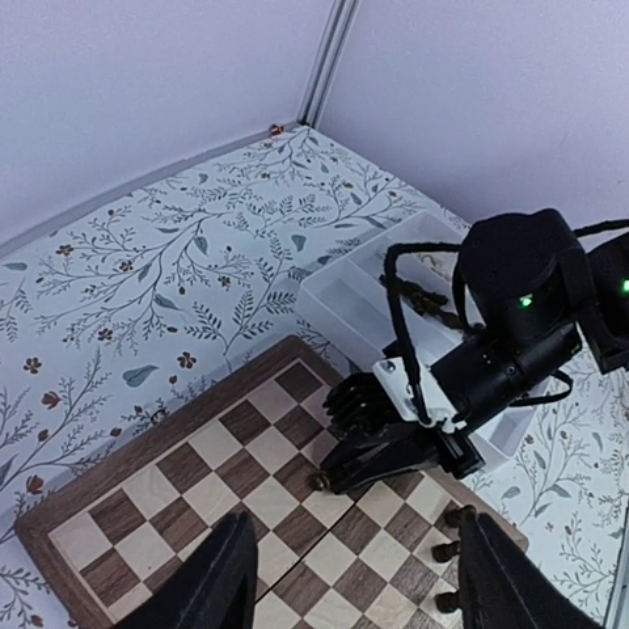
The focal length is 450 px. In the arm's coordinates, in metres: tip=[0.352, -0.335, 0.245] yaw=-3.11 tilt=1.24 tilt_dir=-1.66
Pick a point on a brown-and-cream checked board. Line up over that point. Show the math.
Brown-and-cream checked board: at (347, 562)
Going straight down, the gripper lands at: (246, 611)
Offset right in the image ≈ 0.065 m
Offset up in the image ≈ 0.040 m
Image right, in the arm's axes = (cos(yaw), sin(yaw)) = (cos(-3.11), sin(-3.11)) = (-1.000, -0.032)
Image up, in the arm's axes = (-sin(yaw), cos(yaw)) = (0.032, -1.000)
Move = offset right × image right + offset up × image up = 0.065 × (-1.000, -0.032) + 0.040 × (0.032, -1.000) = (-0.064, -0.042) m
Goal = tip + move = (0.352, -0.335) + (-0.064, -0.042) = (0.288, -0.377) m
Length of the move = √((-0.064)² + (-0.042)²) = 0.077 m
Lined up already (within 0.02 m)? 0.077 ≥ 0.02, so no
